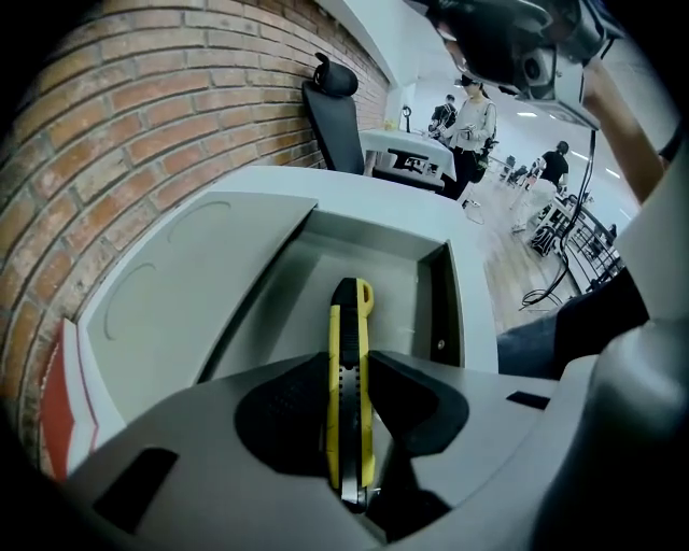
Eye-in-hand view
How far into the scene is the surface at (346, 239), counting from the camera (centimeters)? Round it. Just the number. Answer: 18
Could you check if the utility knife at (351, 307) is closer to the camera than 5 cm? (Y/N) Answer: N
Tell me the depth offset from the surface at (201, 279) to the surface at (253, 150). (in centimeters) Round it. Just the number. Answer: 30
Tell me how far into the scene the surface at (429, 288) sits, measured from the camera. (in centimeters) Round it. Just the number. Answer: 16
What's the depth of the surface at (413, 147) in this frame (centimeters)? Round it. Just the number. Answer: 102
